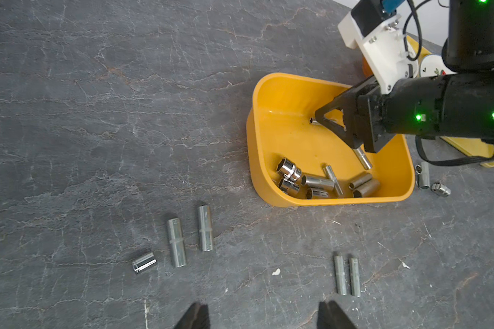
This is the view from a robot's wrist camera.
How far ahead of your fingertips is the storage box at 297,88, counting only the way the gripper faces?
29.4 centimetres.

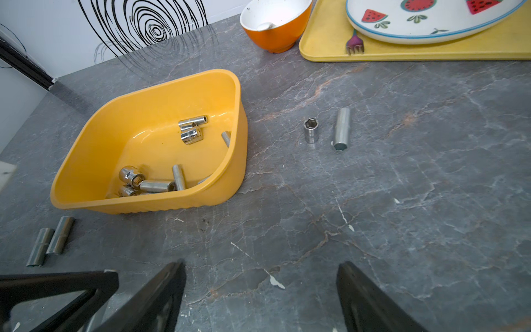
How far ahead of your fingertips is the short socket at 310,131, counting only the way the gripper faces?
14.2 centimetres.

